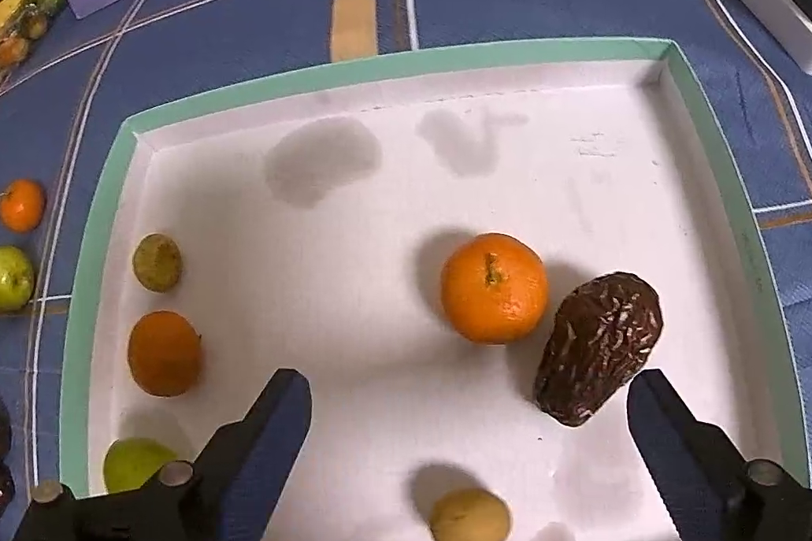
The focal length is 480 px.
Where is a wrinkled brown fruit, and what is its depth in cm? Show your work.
Position in the image: (609, 323)
Endpoints: (559, 421), (632, 274)
Span in pixels = √((632 - 559)² + (421 - 274)²) = 164 px
True span ≈ 5.5 cm
Distance from the camera = focal length · true span / span in pixels = 480 · 5.5 / 164 = 16.1 cm
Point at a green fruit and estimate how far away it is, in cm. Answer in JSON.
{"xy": [133, 461], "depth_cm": 13.8}
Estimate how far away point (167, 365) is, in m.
0.159
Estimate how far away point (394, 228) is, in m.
0.204
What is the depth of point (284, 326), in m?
0.189
